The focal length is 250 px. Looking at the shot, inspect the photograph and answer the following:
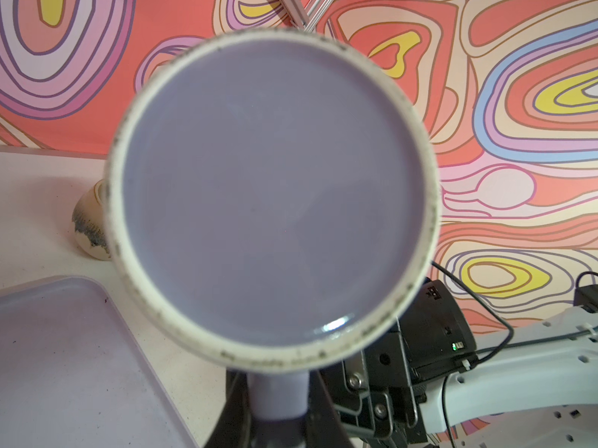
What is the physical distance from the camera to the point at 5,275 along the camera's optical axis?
25.0 cm

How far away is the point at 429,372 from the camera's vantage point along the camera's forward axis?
23.3 centimetres

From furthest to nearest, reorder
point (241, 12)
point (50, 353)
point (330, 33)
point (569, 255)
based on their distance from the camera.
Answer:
point (330, 33) > point (569, 255) > point (241, 12) > point (50, 353)

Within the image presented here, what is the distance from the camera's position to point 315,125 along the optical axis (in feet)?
0.196

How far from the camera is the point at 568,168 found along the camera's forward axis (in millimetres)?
532

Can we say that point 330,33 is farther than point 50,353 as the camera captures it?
Yes

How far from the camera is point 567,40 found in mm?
507

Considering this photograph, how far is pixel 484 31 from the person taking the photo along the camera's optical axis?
0.544m

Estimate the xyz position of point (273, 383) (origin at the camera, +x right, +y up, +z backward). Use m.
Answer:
(-0.007, -0.038, -0.064)

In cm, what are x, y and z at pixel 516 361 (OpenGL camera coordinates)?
(19.6, -11.7, -25.0)

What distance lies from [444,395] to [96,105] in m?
0.632

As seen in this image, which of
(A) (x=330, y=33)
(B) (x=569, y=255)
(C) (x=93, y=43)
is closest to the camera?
(C) (x=93, y=43)

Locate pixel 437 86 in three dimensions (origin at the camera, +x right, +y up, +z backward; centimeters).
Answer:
(30.2, 28.4, -58.3)

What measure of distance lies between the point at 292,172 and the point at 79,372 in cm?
33.4

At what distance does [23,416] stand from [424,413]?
1.170ft

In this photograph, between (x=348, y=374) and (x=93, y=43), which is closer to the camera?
(x=348, y=374)

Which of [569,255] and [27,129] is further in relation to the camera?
[569,255]

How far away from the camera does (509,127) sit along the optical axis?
1.811 ft

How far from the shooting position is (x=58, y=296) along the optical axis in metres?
0.273

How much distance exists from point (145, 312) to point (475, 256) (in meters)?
0.701

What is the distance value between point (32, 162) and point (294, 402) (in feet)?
1.709

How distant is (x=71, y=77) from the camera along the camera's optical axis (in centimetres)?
36.8

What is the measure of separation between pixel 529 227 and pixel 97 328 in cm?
77.2
